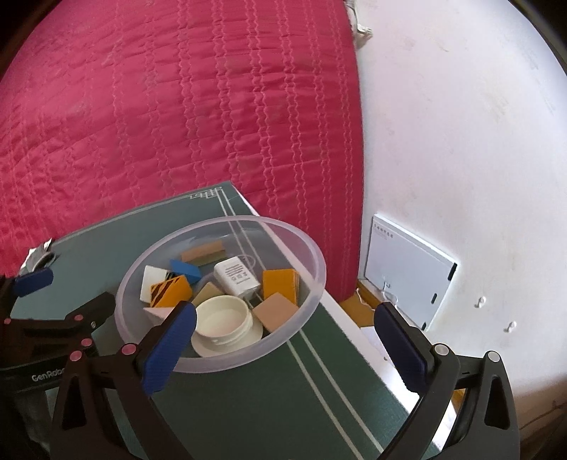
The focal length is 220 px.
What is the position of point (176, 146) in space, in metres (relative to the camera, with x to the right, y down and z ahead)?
(-0.294, -0.254, 0.507)

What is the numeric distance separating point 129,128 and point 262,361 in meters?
0.622

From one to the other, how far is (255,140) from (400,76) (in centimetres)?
51.7

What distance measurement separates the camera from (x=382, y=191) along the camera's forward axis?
75.0cm

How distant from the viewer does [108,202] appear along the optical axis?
475 millimetres

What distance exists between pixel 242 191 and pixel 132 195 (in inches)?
13.15

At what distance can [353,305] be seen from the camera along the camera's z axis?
1052mm

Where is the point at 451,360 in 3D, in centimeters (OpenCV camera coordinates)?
(6.2, 4.5, 5.3)

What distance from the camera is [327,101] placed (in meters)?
0.600

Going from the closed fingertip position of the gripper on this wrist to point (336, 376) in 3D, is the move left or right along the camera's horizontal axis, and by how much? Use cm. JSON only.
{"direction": "right", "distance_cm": 3.9}

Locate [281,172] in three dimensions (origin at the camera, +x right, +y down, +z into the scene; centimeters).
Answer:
(-0.9, -20.6, 65.6)

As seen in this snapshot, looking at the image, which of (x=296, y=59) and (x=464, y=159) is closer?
(x=464, y=159)

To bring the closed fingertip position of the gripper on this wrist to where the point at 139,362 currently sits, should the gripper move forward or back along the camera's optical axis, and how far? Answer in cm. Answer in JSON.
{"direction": "back", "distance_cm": 7.3}

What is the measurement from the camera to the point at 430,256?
0.598 m

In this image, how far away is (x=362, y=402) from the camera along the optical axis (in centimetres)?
11.8

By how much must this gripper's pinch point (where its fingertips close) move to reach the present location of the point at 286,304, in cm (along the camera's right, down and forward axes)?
(0.1, 1.9, 5.0)

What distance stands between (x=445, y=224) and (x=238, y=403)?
0.680m

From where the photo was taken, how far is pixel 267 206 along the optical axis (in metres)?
0.682

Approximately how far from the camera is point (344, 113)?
2.104 feet

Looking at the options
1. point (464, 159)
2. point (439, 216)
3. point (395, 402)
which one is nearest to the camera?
point (395, 402)

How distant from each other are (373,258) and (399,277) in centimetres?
16.2

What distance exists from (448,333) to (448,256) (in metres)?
0.299

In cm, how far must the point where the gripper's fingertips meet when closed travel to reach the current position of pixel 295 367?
7.0

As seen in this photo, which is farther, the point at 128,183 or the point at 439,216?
the point at 439,216

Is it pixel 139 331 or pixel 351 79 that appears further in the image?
pixel 351 79

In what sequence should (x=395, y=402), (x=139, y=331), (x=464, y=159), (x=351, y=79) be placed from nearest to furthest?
(x=395, y=402) < (x=139, y=331) < (x=464, y=159) < (x=351, y=79)

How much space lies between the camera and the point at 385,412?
10.7 centimetres
